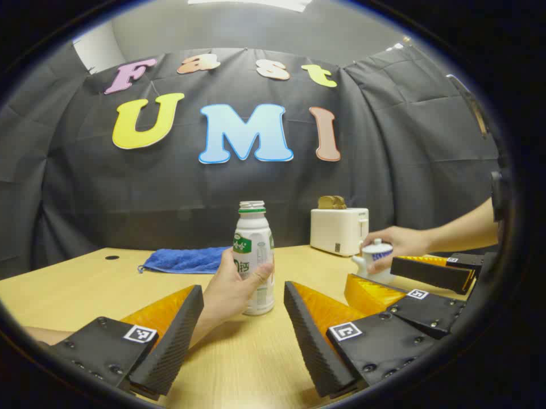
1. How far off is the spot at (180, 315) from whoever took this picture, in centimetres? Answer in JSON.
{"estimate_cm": 8.2}
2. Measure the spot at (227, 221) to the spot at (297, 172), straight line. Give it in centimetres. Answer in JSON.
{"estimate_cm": 36.4}
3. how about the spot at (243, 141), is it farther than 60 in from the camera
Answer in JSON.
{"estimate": false}
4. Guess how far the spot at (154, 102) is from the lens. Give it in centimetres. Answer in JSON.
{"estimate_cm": 57.8}
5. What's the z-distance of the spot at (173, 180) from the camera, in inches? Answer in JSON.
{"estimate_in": 24.2}
